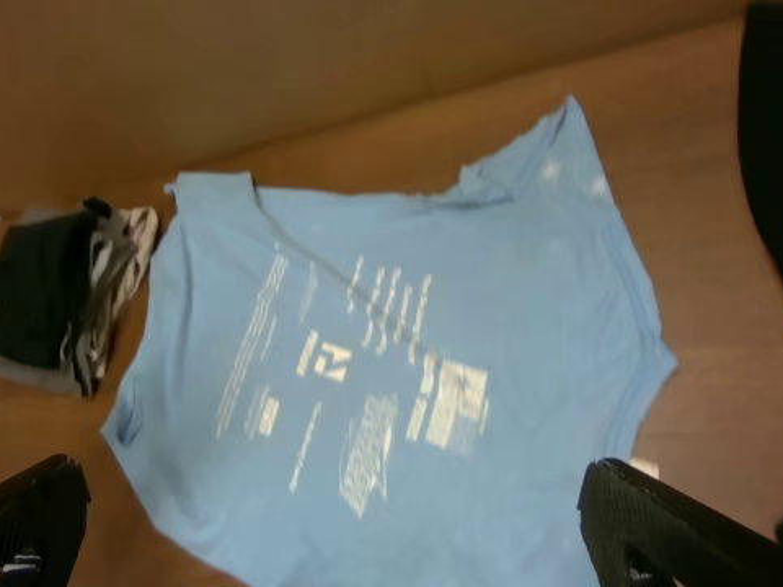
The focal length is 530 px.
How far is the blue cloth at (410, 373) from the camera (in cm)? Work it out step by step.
Physical size ≈ 68.7 cm
Edge pixels: (103, 433), (659, 326)
Size in pixels = √((659 − 103)² + (433 − 326)²) = 566 px
Distance from the camera = focal length × physical size / size in pixels = 530 × 68.7 / 566 = 64.3 cm
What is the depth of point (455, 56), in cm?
67.3
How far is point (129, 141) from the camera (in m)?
0.835
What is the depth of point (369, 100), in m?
0.743
